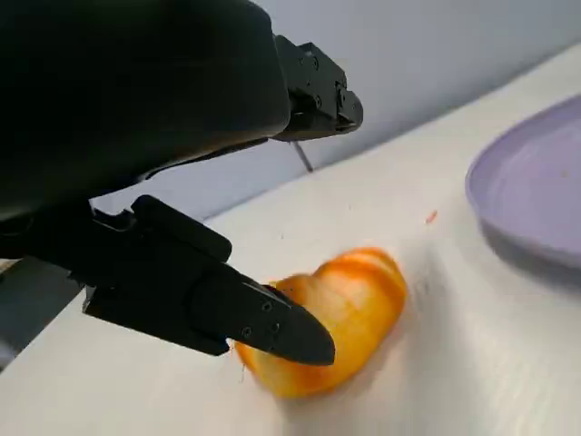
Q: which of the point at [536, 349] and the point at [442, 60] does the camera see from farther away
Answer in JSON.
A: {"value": "point at [442, 60]"}
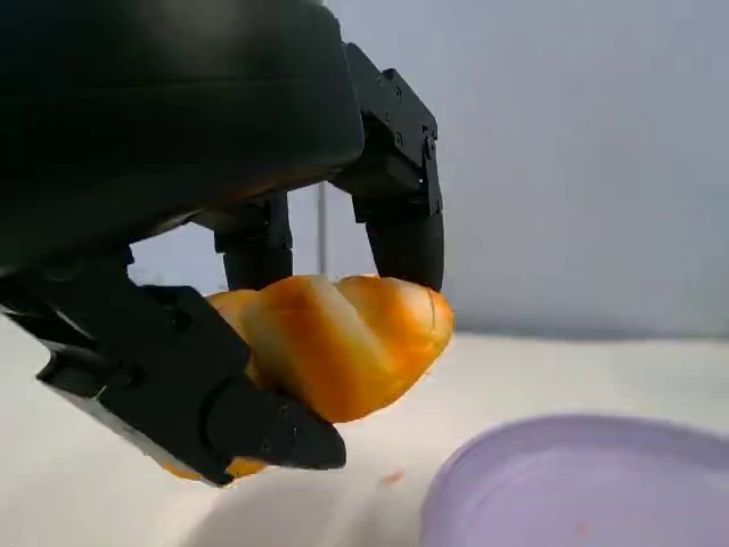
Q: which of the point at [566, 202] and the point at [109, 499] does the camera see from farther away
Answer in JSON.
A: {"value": "point at [566, 202]"}
